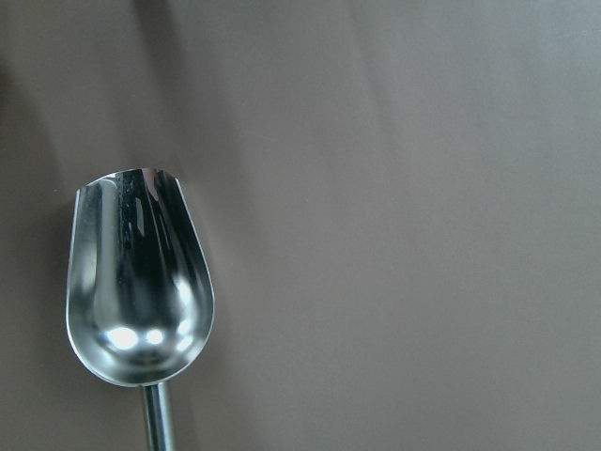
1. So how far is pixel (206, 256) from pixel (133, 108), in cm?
I get 12.2 cm.
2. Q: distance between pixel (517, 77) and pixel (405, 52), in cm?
Roughly 9.1 cm in a straight line.
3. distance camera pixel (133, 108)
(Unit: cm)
Looks like 32.2 cm.
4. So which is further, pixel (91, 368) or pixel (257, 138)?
Pixel (257, 138), I'd say.
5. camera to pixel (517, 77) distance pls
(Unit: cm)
About 33.8 cm.
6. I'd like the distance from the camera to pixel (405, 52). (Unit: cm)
Depth: 33.1 cm.
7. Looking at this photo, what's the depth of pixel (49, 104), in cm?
Looks like 31.8 cm.
